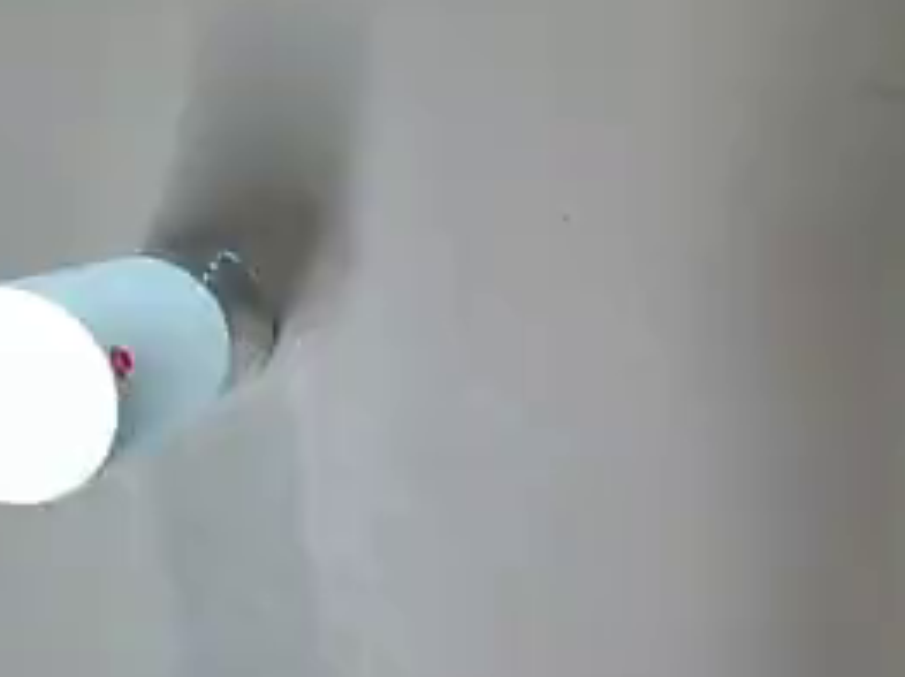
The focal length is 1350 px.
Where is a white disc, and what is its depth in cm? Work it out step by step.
Pixel: (8, 392)
Opposite edges: (10, 288), (10, 502)
Apparent size = 502 - 288 = 214 px
Actual size ~ 5.7 cm
Distance from the camera = focal length * actual size / apparent size = 1350 * 5.7 / 214 = 36.0 cm
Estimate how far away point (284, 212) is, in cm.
52.1
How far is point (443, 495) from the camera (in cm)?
55.1
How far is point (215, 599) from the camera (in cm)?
56.1
